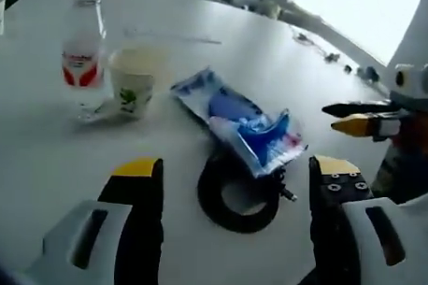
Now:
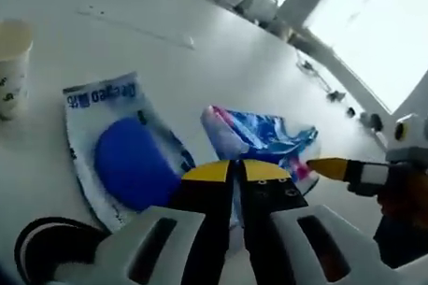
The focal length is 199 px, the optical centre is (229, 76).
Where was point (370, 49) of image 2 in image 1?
[354, 10]
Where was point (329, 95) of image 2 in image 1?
[326, 58]
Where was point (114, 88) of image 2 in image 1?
[202, 78]
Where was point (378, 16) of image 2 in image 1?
out of view
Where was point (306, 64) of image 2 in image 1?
[301, 35]
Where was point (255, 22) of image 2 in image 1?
[245, 8]
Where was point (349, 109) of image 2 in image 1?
[346, 67]
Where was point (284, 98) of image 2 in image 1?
[293, 66]
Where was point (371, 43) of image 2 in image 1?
[354, 5]
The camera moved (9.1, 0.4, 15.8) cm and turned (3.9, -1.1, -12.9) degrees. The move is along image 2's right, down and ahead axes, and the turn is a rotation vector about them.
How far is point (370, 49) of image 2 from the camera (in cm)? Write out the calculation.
Same point in image 1: (354, 10)
Lens distortion: too large to triangulate
Depth by eye ≈ 192.3 cm
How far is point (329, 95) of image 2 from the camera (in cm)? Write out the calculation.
Same point in image 1: (326, 58)
Lens distortion: too large to triangulate
Depth by eye ≈ 93.2 cm
